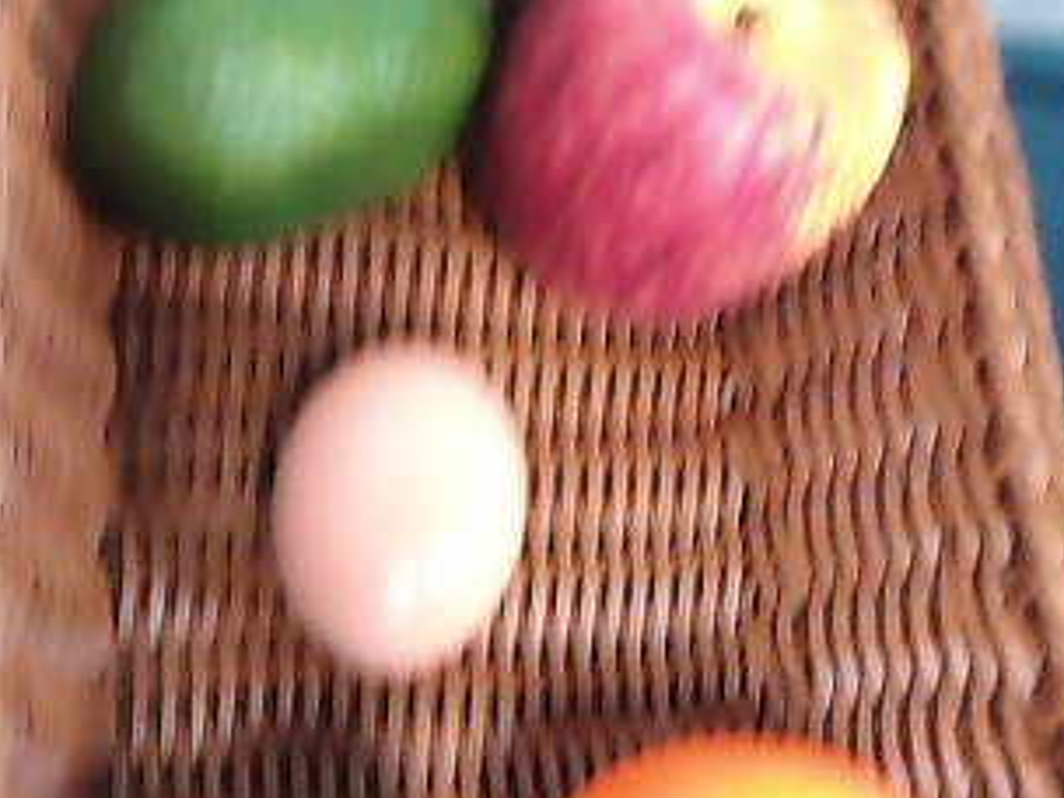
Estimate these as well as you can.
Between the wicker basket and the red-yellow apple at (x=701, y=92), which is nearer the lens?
The red-yellow apple is nearer.
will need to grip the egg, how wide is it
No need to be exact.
I'd estimate 4 centimeters.
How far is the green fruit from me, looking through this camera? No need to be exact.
The green fruit sits about 26 centimeters away.
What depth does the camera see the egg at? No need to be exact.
Close to 26 centimeters.
